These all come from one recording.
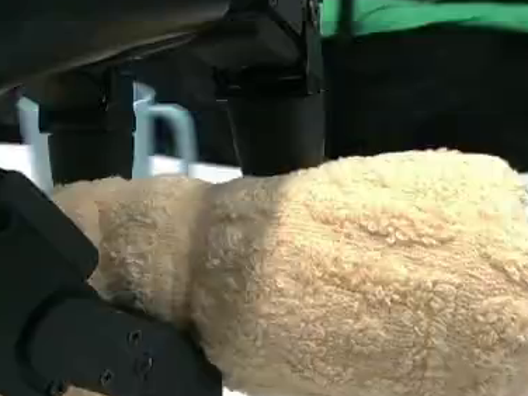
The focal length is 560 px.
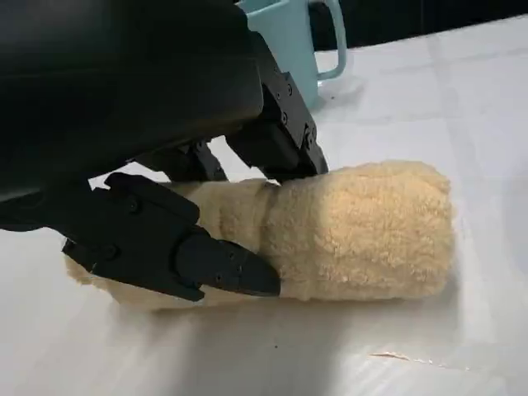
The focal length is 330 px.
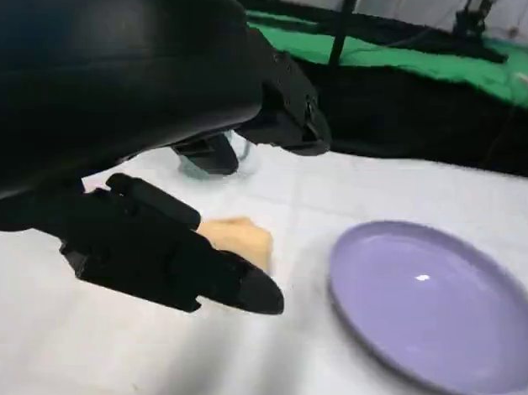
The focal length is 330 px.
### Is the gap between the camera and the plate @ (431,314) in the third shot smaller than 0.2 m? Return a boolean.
False

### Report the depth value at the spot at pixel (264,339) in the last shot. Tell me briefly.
Around 0.283 m.

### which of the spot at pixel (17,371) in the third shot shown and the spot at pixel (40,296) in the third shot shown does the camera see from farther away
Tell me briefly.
The spot at pixel (40,296) in the third shot shown is deeper.

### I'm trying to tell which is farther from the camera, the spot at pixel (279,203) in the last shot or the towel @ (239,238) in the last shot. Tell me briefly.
The spot at pixel (279,203) in the last shot is the farther one.

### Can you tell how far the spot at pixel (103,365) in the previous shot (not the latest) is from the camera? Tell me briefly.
Maybe 0.173 m.

